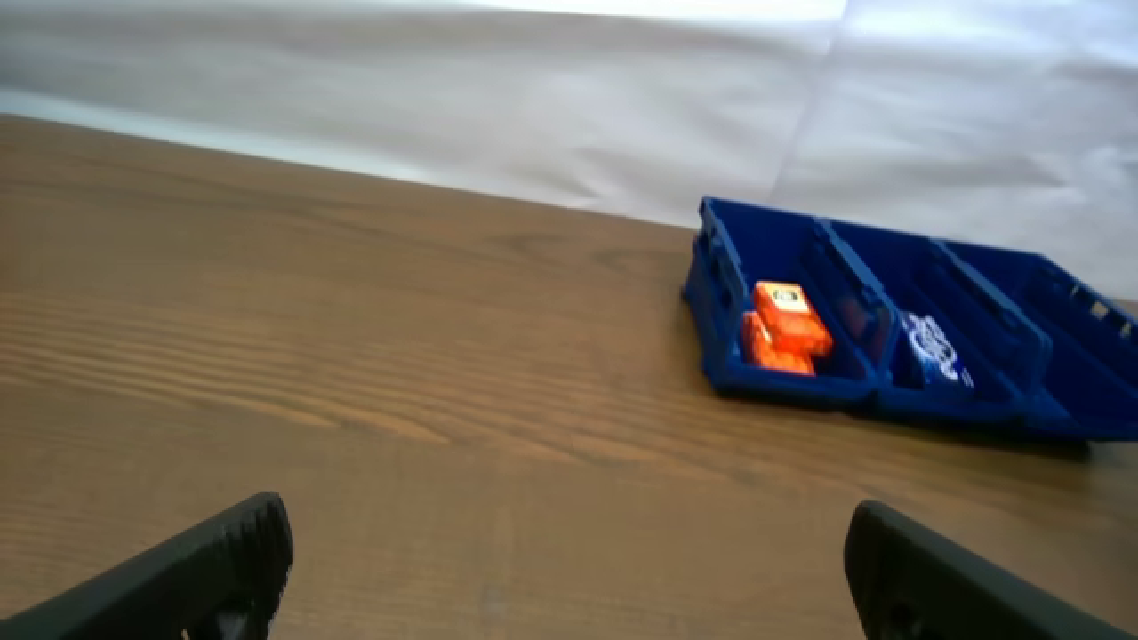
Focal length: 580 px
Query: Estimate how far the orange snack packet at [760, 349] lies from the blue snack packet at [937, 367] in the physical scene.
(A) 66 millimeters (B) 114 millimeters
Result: B
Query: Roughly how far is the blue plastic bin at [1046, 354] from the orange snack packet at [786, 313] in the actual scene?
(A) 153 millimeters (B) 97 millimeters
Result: A
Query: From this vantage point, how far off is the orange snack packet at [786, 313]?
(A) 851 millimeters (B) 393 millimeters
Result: B
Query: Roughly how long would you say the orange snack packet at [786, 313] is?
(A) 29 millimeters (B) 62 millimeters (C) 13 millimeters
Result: B
